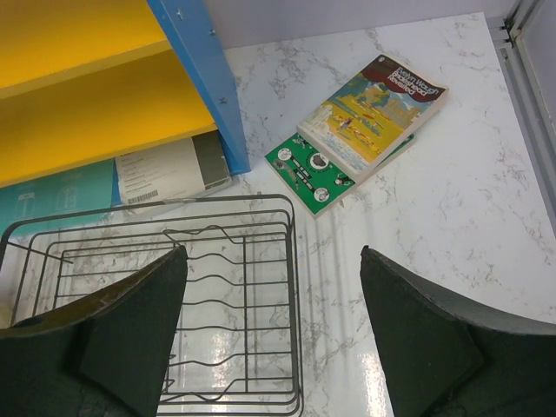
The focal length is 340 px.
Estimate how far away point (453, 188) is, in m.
0.496
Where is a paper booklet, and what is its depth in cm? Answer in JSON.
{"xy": [165, 170], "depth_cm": 56.1}
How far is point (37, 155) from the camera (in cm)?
46.0
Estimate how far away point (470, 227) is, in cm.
47.4
